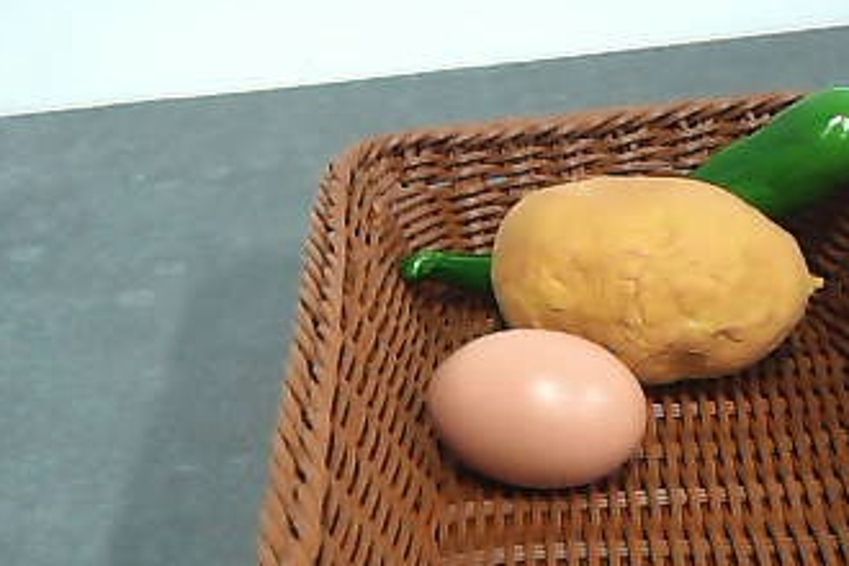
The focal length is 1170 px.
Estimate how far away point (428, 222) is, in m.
0.434
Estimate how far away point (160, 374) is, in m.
0.425
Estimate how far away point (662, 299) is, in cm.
32.8
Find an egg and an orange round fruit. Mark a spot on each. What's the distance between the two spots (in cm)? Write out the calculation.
Egg: at (538, 405), depth ≈ 30.5 cm
Orange round fruit: at (654, 273), depth ≈ 32.8 cm
Offset across the image ≈ 5.2 cm
Depth offset = 32.8 − 30.5 = 2.3 cm
Total distance = √(offset across the image² + depth offset²) = √(5.2² + 2.3²) = 5.7 cm
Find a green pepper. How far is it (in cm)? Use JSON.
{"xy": [791, 147], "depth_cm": 37.5}
